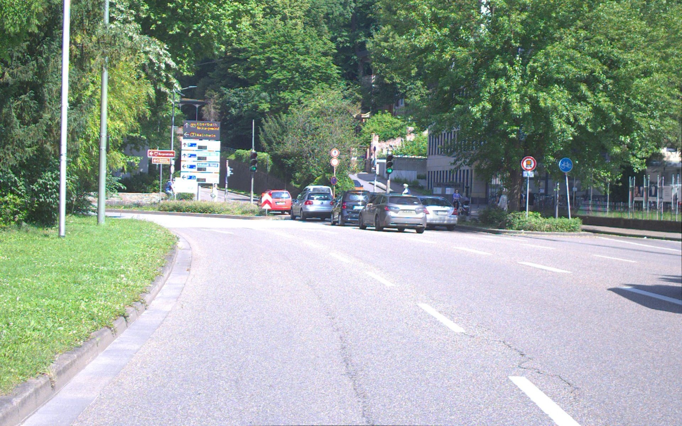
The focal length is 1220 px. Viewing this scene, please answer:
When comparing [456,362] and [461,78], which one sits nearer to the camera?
[456,362]

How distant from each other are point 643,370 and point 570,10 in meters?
39.7

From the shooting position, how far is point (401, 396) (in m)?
8.97

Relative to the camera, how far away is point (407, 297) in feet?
54.6

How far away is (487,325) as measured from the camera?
13.4 meters

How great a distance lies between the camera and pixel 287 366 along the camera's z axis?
10345mm

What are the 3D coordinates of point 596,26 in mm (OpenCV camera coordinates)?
(10933, -7674, 51511)

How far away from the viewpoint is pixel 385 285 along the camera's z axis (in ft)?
61.7

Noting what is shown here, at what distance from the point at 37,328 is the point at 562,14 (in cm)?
3990

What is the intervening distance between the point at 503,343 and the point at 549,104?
124ft

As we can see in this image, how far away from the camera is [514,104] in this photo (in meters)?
49.2

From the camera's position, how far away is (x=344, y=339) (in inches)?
475

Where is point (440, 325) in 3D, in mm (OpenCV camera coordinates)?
(1125, 1284, 13461)

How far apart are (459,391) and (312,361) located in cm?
179

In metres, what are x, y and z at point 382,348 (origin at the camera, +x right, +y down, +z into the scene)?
(0.41, 1.30, 11.44)

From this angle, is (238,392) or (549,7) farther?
(549,7)

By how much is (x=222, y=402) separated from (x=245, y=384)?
79 cm

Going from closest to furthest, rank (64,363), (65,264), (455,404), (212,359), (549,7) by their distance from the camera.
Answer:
1. (455,404)
2. (64,363)
3. (212,359)
4. (65,264)
5. (549,7)

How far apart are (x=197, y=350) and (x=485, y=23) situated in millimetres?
40120

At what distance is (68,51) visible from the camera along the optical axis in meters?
29.5

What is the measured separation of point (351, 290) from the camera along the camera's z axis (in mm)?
17745

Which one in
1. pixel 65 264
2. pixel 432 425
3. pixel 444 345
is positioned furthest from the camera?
pixel 65 264

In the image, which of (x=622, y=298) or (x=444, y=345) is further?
(x=622, y=298)
